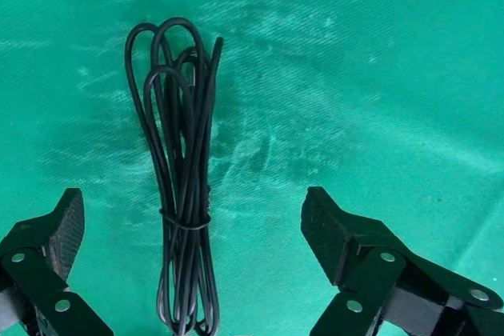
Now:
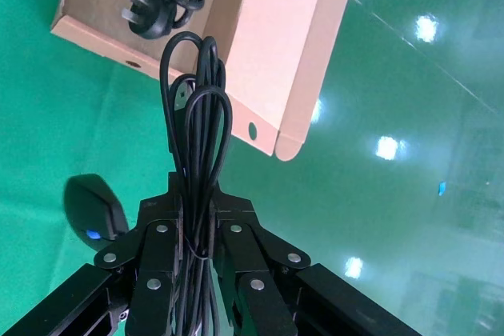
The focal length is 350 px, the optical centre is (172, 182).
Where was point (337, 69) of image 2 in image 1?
out of view
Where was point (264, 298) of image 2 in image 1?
on the gripper
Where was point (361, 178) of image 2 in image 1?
out of view
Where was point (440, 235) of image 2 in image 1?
out of view
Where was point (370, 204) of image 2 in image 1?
out of view
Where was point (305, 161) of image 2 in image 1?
out of view
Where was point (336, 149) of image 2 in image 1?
out of view
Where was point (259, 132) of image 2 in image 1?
out of view
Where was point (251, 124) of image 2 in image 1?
out of view
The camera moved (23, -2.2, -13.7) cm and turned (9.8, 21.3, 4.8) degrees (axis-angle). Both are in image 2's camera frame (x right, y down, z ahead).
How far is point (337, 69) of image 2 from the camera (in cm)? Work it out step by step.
Match in image 1: out of view, so can't triangulate
Depth ≈ 56.2 cm
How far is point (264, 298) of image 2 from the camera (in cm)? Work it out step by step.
Match in image 1: it moves with the camera, so can't triangulate
Depth ≈ 8.5 cm
